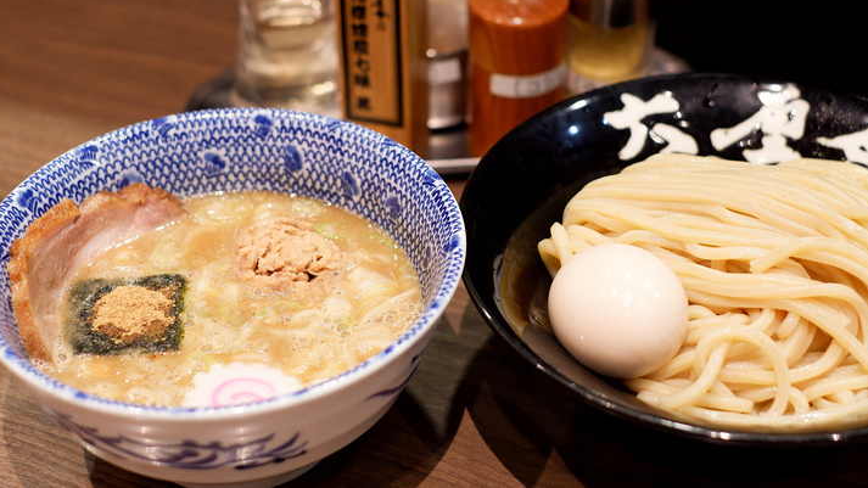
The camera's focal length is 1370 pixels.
Depth reading at the pork belly slice seen at 74,252 in centimetres? Number only.
Answer: 50
Depth reading at the boiled egg in centimetres? Number only.
Answer: 47
Depth reading at point 72,218 in centimetres? Number only.
Answer: 49
Depth reading at point 370,72 in centimetres? Number only.
Answer: 62
Depth reading at point 586,113 in centimetres? Number only.
Answer: 56
Depth reading at point 482,40 in centimetres? Number only.
Answer: 61
How far is the boiled egg seen at 617,310 located from the pork belly slice seen at 74,252 in centimetres? Number only.
Answer: 20
Quick check: how far is point 370,72 from point 586,113 in centimetres? Number only.
Answer: 11
